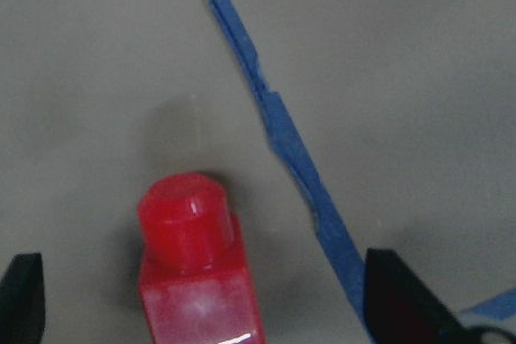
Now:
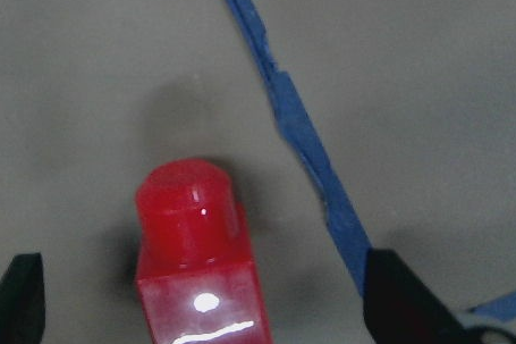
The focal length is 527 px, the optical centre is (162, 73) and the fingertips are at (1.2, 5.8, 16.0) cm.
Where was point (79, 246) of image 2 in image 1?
[85, 255]
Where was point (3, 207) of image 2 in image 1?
[13, 218]
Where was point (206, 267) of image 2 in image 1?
[204, 273]
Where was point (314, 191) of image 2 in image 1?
[304, 202]
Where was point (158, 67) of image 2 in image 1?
[158, 88]
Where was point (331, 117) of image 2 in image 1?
[319, 133]
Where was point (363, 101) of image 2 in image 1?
[349, 119]
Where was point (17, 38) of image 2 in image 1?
[27, 61]
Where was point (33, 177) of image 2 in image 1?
[41, 190]
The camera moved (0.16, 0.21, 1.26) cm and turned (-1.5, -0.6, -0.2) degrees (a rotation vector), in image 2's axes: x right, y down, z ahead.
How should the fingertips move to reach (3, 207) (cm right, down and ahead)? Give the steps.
Same point in image 1: (13, 218)
Lens distortion: small
Corrected for the turn = (13, 218) rotated by (1.5, 0.6, 0.2) degrees = (19, 202)
Disparity in x = 19 - 3 = 16 px
Pixels from centre = 19 - 162 = -143 px
Depth = (focal length * move right - pixels from centre * move ahead) / disparity = (527 * 0.16 - (-143) * 1.26) / 16 = (84.32 - (-180.18)) / 16 = 264.5 / 16 = 16.5 cm
Right of the camera = (x - centre x) * depth / focal length = (3 - 162) * 16.5 / 527 = -5.0 cm
Down from the camera = (y - centre y) * depth / focal length = (207 - 73) * 16.5 / 527 = 4.2 cm
Offset = (right, down, depth) - fingertips = (-5.0, 4.2, 16.5) - (1.2, 5.8, 16.0) = (-6.2, -1.6, 0.5) cm
If I closed now, would that point be between the fingertips? no
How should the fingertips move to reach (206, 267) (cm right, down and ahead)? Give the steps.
Same point in image 1: (204, 273)
Lens distortion: small
Corrected for the turn = (204, 273) rotated by (1.5, 0.6, 0.2) degrees = (208, 258)
Disparity in y = 258 - 267 = -9 px, too small to triangulate
Estimated depth ~ 13.4 cm
Right of the camera = (x - centre x) * depth / focal length = (206 - 162) * 13.4 / 527 = 1.1 cm
Down from the camera = (y - centre y) * depth / focal length = (267 - 73) * 13.4 / 527 = 4.9 cm
Offset = (right, down, depth) - fingertips = (1.1, 4.9, 13.4) - (1.2, 5.8, 16.0) = (-0.1, -0.9, -2.6) cm
If I closed now, would that point be between the fingertips? maybe
